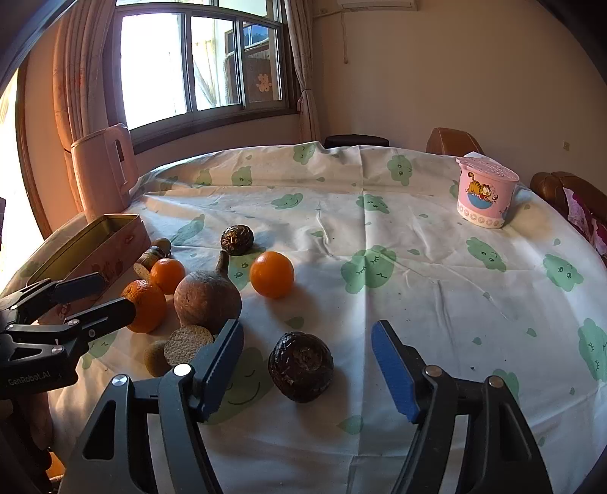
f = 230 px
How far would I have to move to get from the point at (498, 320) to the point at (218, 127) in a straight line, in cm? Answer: Close to 174.0 centimetres.
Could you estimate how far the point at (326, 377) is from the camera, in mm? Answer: It's 113 millimetres away.
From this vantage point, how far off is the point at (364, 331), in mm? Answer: Roughly 151 millimetres.
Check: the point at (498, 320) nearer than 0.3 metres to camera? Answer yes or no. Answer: Yes.
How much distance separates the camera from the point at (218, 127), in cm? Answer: Maybe 135.2 centimetres.
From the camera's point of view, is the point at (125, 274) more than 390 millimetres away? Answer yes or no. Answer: No.
